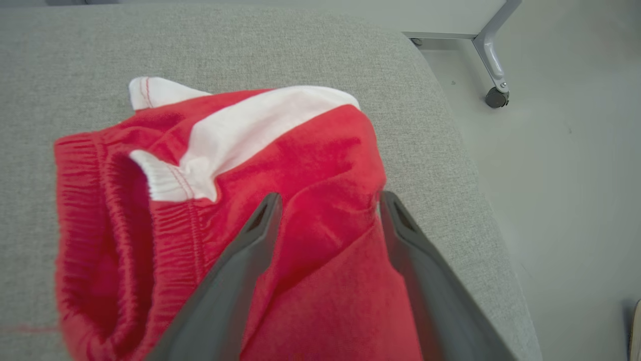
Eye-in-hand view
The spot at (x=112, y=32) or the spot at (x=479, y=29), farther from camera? The spot at (x=479, y=29)
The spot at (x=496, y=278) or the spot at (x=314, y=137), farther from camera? The spot at (x=496, y=278)
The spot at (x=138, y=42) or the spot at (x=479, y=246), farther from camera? The spot at (x=479, y=246)
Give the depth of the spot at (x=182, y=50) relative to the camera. 0.160 metres
